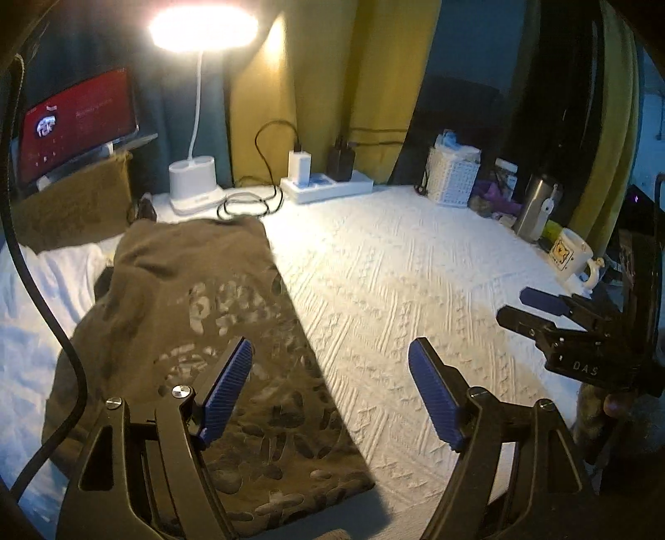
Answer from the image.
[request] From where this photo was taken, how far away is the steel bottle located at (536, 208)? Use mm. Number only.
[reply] 401
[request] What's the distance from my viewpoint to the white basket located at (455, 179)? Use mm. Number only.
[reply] 483
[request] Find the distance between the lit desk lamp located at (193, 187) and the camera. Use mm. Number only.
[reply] 402
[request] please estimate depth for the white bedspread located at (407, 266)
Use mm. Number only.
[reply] 346
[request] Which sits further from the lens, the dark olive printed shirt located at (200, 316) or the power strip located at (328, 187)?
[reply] power strip
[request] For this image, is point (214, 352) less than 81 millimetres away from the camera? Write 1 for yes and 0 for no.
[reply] 0
